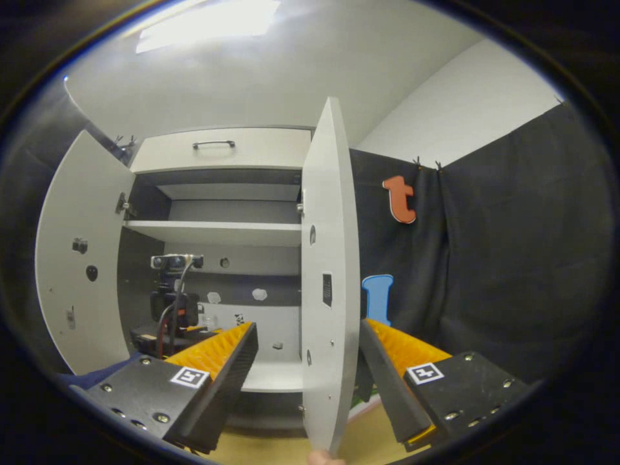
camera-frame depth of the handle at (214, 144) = 45.4 centimetres
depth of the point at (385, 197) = 88.7 centimetres
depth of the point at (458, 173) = 85.0 centimetres
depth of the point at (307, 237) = 35.2 centimetres
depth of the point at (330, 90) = 121.5 centimetres
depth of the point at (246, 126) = 49.1 centimetres
